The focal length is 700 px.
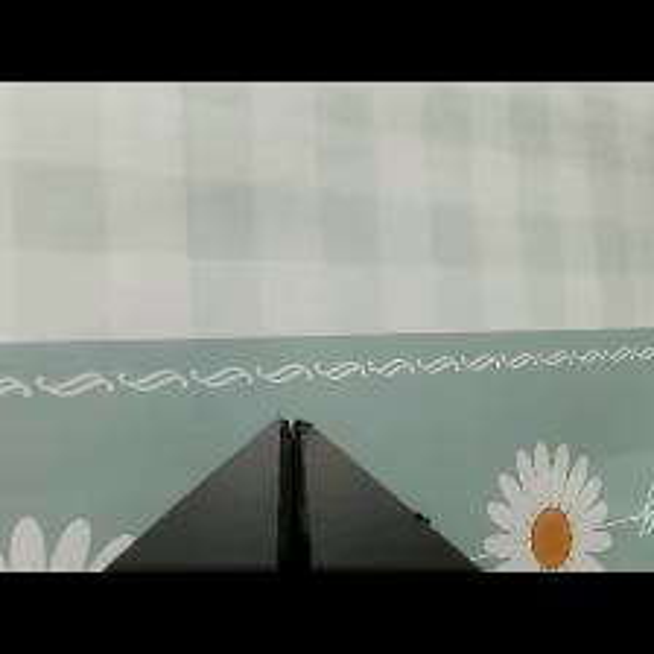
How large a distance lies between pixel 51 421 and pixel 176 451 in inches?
2.24

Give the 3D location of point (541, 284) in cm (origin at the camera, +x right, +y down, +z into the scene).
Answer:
(15.6, -3.5, 46.1)

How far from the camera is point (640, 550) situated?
1.606 feet

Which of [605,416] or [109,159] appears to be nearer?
[109,159]

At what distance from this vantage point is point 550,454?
17.72 inches

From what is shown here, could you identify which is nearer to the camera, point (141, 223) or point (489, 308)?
point (141, 223)

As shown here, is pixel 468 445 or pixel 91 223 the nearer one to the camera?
pixel 91 223

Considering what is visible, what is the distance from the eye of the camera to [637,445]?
1.641 ft

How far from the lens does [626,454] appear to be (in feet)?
1.61

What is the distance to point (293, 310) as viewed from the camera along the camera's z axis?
1.175 feet

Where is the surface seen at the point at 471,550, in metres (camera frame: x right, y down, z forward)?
(0.097, 0.123, 0.406)

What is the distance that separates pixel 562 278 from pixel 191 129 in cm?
27.2

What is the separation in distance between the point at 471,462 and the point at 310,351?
127 mm

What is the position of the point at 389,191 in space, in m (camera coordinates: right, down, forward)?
(0.048, -0.084, 0.399)

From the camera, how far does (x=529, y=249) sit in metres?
0.46

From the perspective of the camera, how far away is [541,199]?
468 millimetres

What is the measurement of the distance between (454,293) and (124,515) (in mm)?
228

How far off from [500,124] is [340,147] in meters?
0.13

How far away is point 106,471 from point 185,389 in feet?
0.17

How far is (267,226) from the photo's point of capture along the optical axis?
354 millimetres

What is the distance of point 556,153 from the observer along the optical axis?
0.48 m
